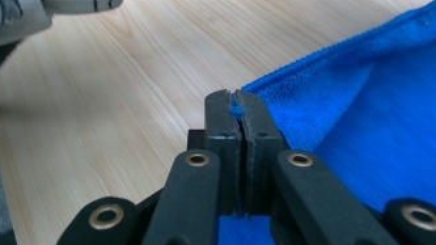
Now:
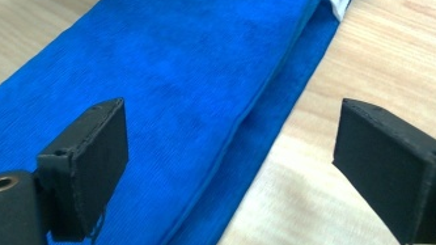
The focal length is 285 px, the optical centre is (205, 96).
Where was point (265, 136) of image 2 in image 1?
out of view
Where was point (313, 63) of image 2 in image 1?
out of view
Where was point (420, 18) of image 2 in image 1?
out of view
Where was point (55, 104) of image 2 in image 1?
hidden
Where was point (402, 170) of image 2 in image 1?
on the gripper
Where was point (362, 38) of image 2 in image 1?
out of view
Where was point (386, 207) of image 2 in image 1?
on the gripper
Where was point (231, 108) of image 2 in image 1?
out of view
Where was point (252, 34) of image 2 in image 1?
out of view
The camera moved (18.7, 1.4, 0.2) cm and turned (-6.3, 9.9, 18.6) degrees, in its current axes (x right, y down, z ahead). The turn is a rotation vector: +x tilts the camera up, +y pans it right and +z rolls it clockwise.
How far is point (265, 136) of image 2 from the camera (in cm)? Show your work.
Match in image 1: out of view, so can't triangulate
Depth by eye ~ 14.9 cm
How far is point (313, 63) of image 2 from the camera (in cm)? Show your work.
Match in image 1: out of view, so can't triangulate
Depth by eye ~ 16.9 cm
